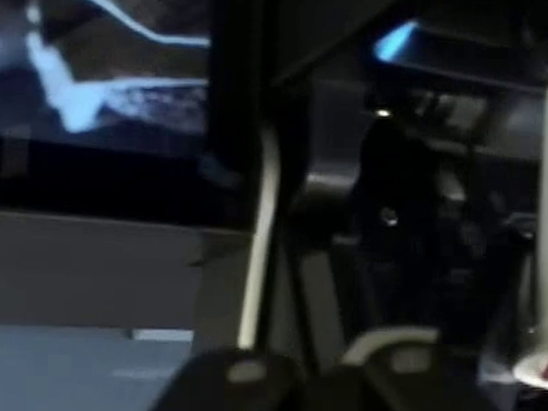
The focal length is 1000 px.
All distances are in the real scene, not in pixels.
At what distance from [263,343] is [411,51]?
73 mm

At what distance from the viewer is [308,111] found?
0.222 meters

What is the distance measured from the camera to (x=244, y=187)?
0.224 m

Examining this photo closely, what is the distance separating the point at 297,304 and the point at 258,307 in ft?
0.045

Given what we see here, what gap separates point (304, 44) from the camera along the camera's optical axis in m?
0.214

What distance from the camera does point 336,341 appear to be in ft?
0.695

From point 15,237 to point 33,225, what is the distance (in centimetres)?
1.6

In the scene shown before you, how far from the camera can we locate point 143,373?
22.22 inches

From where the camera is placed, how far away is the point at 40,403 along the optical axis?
545 mm

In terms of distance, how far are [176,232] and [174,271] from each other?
5.6 centimetres

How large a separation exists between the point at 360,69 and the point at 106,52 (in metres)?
0.052

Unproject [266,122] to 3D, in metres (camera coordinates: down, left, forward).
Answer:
(-0.019, 0.001, 0.230)

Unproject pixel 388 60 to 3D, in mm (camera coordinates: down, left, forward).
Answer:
(-31, -24, 211)

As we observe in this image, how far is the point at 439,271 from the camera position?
0.239m

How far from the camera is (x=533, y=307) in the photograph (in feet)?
0.474

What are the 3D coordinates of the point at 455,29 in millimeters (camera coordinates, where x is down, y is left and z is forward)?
(-38, -39, 213)

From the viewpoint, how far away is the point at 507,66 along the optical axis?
220 mm

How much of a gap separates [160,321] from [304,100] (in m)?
0.185
